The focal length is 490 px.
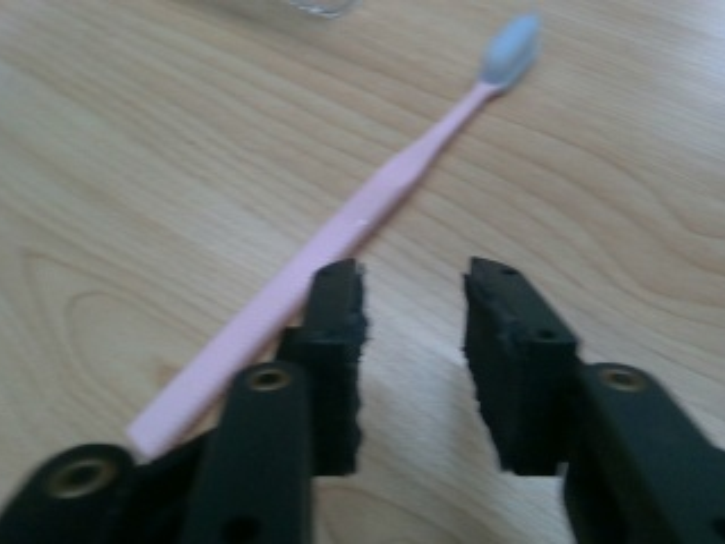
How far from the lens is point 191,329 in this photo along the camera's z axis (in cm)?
14.8

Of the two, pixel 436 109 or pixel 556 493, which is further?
pixel 436 109

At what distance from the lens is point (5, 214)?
18.0 centimetres

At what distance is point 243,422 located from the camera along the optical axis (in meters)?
0.06

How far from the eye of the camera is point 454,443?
124 mm

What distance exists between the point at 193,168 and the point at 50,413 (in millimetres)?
91

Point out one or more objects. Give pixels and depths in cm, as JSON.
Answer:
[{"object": "toothbrush", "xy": [368, 214], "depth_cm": 16.0}]

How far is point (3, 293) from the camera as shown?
16.3 cm

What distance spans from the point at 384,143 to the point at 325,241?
0.04 meters

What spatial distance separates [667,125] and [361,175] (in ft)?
0.34

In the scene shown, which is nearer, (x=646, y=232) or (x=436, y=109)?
(x=646, y=232)

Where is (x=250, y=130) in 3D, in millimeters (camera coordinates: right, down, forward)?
(-42, -53, 185)

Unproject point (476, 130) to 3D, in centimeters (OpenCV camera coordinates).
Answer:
(4.0, -5.0, 17.2)

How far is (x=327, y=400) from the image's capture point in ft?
0.25

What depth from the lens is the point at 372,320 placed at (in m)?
0.14

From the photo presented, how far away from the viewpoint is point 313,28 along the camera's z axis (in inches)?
8.26

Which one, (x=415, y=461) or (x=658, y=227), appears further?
(x=658, y=227)

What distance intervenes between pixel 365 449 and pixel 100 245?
113 mm
